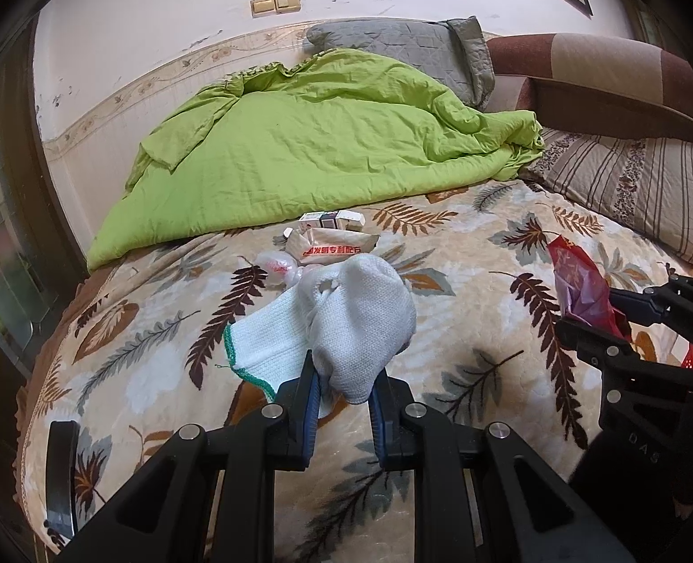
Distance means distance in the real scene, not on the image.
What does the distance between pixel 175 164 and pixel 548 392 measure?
0.769 meters

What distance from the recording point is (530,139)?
1.798ft

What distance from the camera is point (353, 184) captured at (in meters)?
0.557

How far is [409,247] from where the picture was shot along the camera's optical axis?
0.406m

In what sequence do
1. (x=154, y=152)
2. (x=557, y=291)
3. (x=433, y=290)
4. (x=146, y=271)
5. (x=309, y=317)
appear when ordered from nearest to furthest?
(x=309, y=317), (x=557, y=291), (x=433, y=290), (x=146, y=271), (x=154, y=152)

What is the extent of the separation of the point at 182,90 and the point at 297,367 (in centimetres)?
103.5

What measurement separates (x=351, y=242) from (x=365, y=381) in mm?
252

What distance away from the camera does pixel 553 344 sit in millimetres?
211

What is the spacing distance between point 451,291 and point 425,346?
9.4cm

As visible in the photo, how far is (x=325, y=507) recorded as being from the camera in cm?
14.5

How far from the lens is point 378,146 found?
61.9 cm

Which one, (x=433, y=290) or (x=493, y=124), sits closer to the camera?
(x=433, y=290)

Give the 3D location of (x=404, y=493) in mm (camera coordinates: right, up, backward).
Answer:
(41, -148, -147)

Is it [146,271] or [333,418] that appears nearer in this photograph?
[333,418]

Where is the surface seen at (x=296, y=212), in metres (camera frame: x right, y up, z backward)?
(-0.102, 0.142, -0.543)

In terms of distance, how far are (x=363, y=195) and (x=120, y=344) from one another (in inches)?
20.71

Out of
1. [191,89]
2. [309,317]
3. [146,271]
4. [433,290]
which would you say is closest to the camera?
[309,317]

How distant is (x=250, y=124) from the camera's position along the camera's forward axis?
57.2 centimetres

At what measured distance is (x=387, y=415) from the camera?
7.8cm

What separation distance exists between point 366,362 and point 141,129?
1.106m

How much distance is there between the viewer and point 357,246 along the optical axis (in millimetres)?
329

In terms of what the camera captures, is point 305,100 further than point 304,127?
Yes

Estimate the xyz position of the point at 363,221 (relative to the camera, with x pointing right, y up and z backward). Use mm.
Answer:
(30, 102, -464)
